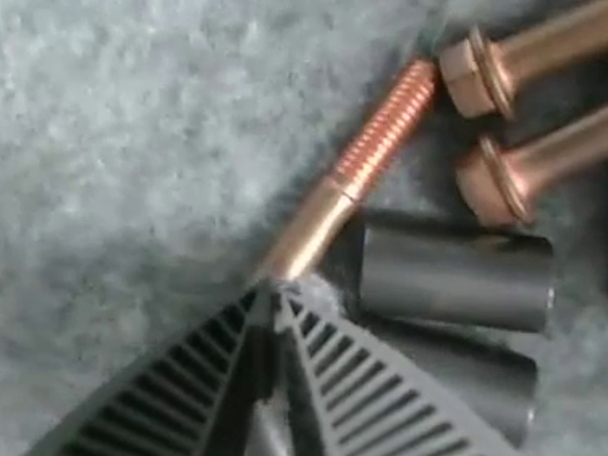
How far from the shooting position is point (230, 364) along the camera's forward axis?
10.7 cm

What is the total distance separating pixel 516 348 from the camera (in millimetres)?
142

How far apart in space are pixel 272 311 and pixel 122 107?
0.056 m

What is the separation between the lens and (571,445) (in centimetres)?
14.2

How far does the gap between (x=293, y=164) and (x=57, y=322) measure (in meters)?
0.059

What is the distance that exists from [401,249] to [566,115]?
0.137 ft

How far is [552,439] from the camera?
14.2cm

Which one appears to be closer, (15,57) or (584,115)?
(584,115)

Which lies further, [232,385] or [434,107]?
[434,107]

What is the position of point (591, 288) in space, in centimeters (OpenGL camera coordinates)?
(5.5, -1.2, -14.0)

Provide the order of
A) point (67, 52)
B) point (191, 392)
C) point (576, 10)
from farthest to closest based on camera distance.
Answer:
point (67, 52) → point (576, 10) → point (191, 392)

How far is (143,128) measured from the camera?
0.149m

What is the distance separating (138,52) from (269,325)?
0.065m

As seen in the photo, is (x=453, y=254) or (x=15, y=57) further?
(x=15, y=57)

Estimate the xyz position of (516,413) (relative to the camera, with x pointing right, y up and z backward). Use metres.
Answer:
(0.037, -0.032, -0.129)

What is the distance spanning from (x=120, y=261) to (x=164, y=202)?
0.015 metres

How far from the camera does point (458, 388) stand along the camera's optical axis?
0.430ft

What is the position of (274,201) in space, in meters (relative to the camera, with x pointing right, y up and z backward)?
(-0.006, 0.005, -0.146)

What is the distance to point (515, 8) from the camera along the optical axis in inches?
5.42

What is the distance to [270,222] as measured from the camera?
14.6 cm

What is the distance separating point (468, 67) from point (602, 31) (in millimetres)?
23

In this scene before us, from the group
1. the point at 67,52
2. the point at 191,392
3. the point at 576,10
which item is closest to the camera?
the point at 191,392

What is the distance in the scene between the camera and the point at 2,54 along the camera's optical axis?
152 mm
